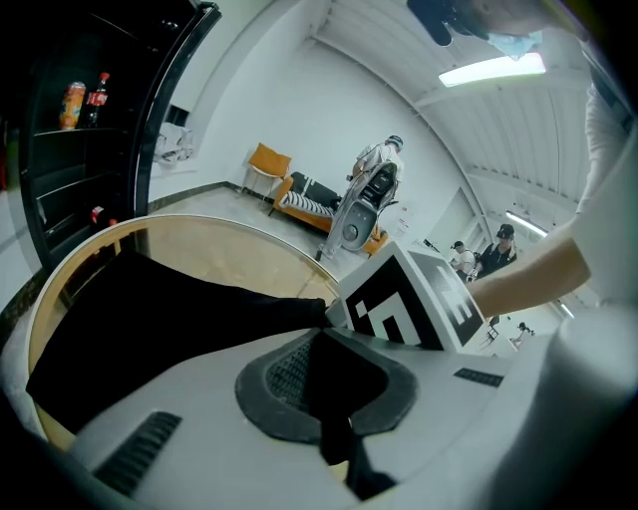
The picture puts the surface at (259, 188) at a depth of 218cm.
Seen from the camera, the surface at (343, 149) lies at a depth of 210cm.
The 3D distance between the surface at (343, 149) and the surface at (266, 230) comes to 178cm.
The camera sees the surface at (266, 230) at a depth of 149cm.
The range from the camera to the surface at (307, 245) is 171cm.
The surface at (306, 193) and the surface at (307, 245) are 101cm apart.
